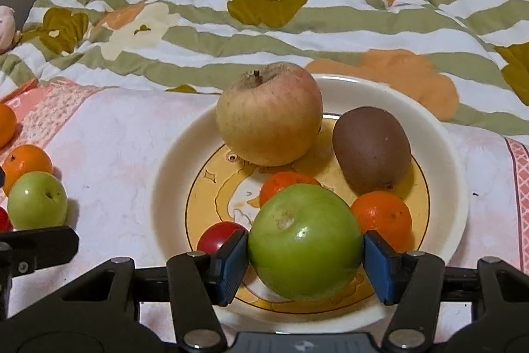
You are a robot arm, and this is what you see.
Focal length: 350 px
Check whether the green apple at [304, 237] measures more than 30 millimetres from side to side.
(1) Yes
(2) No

(1) Yes

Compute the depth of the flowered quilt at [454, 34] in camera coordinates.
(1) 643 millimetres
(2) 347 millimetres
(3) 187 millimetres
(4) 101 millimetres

(1) 643 millimetres

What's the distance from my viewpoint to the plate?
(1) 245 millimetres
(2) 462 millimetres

(1) 245 millimetres

